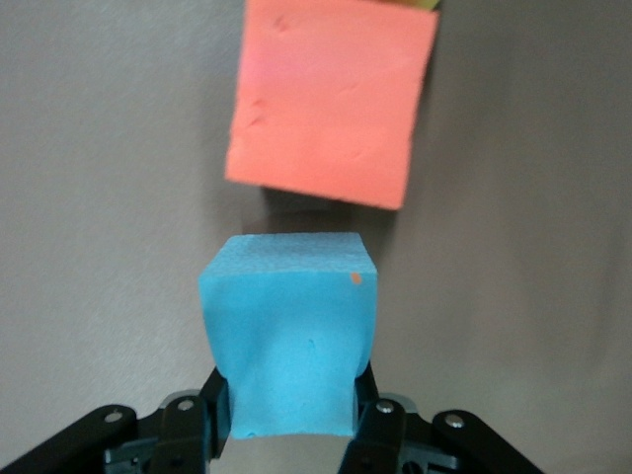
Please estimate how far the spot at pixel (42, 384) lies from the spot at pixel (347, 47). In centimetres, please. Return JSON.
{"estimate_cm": 21.2}
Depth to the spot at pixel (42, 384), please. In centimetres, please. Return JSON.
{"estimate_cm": 19.2}
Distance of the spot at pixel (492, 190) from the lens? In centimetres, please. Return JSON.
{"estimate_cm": 20.6}
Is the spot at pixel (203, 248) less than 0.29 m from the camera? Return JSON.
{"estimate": true}
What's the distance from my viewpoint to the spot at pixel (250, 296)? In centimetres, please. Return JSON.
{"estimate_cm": 11.7}
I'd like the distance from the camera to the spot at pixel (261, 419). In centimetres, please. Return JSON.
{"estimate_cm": 13.0}
